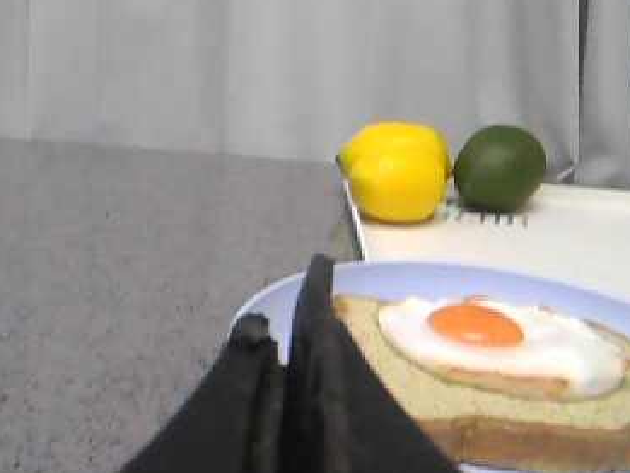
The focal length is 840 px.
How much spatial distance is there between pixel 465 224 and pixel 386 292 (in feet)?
0.70

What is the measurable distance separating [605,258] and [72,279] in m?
0.35

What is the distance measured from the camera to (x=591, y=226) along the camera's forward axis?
0.66m

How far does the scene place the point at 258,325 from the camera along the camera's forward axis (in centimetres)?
11.4

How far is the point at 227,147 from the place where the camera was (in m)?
0.80

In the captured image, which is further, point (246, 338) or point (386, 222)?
point (386, 222)

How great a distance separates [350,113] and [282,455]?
2.313 ft

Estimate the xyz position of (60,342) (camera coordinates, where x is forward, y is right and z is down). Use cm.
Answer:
(39.5, -11.9, 4.9)

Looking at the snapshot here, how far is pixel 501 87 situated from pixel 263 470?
2.462ft

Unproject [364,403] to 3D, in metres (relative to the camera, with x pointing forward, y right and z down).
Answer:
(0.090, 0.005, 0.018)

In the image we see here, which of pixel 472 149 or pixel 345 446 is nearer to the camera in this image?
pixel 345 446

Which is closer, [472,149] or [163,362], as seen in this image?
[163,362]

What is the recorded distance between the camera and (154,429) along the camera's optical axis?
33.2 cm

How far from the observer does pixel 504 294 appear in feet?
1.46

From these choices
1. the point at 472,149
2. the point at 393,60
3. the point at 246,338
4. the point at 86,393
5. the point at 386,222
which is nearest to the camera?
the point at 246,338

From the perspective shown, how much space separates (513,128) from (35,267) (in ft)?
1.26

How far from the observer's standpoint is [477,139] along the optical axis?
659mm

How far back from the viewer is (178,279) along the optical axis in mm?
482

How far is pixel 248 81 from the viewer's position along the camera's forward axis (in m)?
0.78

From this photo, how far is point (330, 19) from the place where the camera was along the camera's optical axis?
0.76m

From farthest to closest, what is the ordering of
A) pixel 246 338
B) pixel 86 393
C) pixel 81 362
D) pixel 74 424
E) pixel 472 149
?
pixel 472 149 > pixel 81 362 > pixel 86 393 > pixel 74 424 > pixel 246 338

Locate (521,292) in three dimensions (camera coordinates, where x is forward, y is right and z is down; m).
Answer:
(0.442, 0.108, 0.029)

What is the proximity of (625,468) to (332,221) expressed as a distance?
12.74 inches
